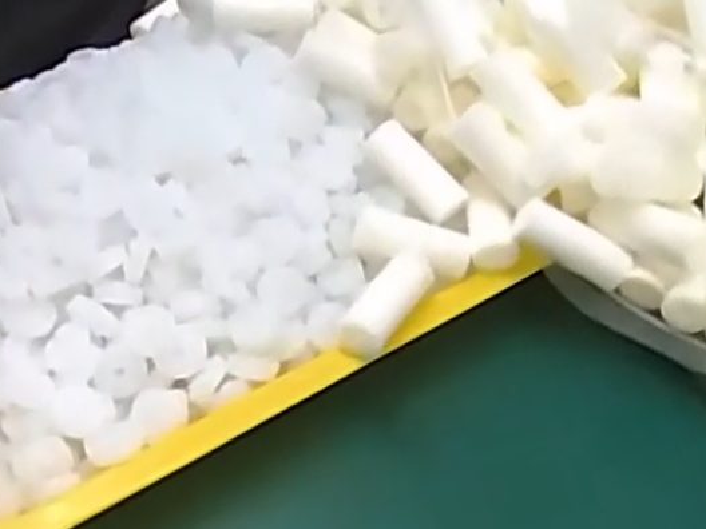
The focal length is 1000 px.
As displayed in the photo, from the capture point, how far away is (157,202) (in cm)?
41.3

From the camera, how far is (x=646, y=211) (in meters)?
0.416

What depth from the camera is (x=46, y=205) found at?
39.9 centimetres

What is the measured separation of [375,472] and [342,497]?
18 millimetres

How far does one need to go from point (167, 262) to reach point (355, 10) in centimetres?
17.3

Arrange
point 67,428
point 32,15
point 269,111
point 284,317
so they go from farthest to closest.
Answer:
1. point 32,15
2. point 269,111
3. point 284,317
4. point 67,428

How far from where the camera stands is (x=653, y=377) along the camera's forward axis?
429 millimetres

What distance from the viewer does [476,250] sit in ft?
1.424

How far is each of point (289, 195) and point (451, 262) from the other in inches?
2.99

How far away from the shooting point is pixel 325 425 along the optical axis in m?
0.392

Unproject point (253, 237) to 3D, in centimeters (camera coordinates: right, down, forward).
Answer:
(-4.2, -1.1, 41.7)

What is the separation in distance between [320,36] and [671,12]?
164mm

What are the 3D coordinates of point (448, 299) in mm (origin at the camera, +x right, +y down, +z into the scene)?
(41, 15, 428)

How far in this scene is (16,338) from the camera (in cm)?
38.5

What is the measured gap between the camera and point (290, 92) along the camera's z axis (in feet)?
1.540

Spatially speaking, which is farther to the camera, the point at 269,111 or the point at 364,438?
the point at 269,111

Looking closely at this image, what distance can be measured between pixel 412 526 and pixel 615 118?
193mm

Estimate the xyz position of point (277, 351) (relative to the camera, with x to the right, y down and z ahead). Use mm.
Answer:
(-30, 35, 401)

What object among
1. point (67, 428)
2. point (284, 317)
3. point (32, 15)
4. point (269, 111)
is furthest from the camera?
point (32, 15)

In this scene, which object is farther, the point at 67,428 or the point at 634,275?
the point at 634,275

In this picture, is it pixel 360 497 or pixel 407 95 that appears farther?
pixel 407 95

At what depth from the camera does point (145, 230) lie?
407mm

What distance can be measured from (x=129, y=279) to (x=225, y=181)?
0.060 metres
